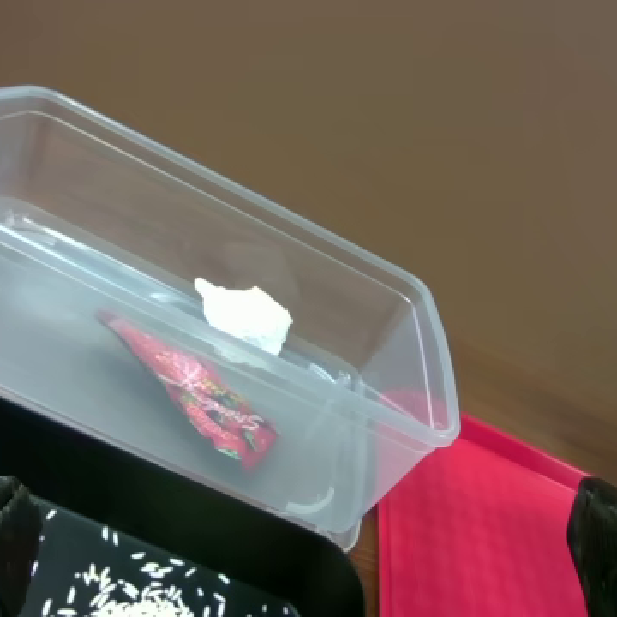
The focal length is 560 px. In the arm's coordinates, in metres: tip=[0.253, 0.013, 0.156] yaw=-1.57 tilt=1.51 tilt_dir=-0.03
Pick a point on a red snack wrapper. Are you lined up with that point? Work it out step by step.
Red snack wrapper: at (228, 425)
Where the gripper would land if lowered straight down: below the image
Offset right in the image ≈ 0.018 m
Offset up in the image ≈ 0.148 m
Image right, in the arm's axes = (cos(yaw), sin(yaw)) = (cos(-1.57), sin(-1.57)) = (0.001, -1.000)
Image up, in the arm's axes = (-sin(yaw), cos(yaw)) = (1.000, 0.001)
Move = offset right × image right + offset up × image up = 0.018 × (0.001, -1.000) + 0.148 × (1.000, 0.001) = (0.148, -0.018) m
Goal = tip + move = (0.253, 0.013) + (0.148, -0.018) = (0.401, -0.005) m
Distance to move = √(0.148² + (-0.018)²) = 0.149 m
Lined up (within 0.02 m)? 0.149 ≥ 0.02, so no
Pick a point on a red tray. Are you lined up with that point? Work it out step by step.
Red tray: at (477, 511)
Where the gripper would land if lowered straight down: below the image
Offset right in the image ≈ 0.220 m
Offset up in the image ≈ 0.204 m
Image right, in the arm's axes = (cos(yaw), sin(yaw)) = (cos(-1.57), sin(-1.57)) = (0.001, -1.000)
Image up, in the arm's axes = (-sin(yaw), cos(yaw)) = (1.000, 0.001)
Move = offset right × image right + offset up × image up = 0.220 × (0.001, -1.000) + 0.204 × (1.000, 0.001) = (0.204, -0.220) m
Goal = tip + move = (0.253, 0.013) + (0.204, -0.220) = (0.457, -0.207) m
Distance to move = √(0.204² + (-0.220)²) = 0.300 m
Lined up (within 0.02 m)? 0.300 ≥ 0.02, so no
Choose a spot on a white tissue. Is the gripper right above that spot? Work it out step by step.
White tissue: at (244, 314)
Where the gripper would land if lowered straight down: below the image
Offset right in the image ≈ 0.015 m
Offset up in the image ≈ 0.259 m
Image right, in the arm's axes = (cos(yaw), sin(yaw)) = (cos(-1.57), sin(-1.57)) = (0.001, -1.000)
Image up, in the arm's axes = (-sin(yaw), cos(yaw)) = (1.000, 0.001)
Move = offset right × image right + offset up × image up = 0.015 × (0.001, -1.000) + 0.259 × (1.000, 0.001) = (0.259, -0.015) m
Goal = tip + move = (0.253, 0.013) + (0.259, -0.015) = (0.512, -0.002) m
Distance to move = √(0.259² + (-0.015)²) = 0.259 m
Lined up (within 0.02 m)? 0.259 ≥ 0.02, so no
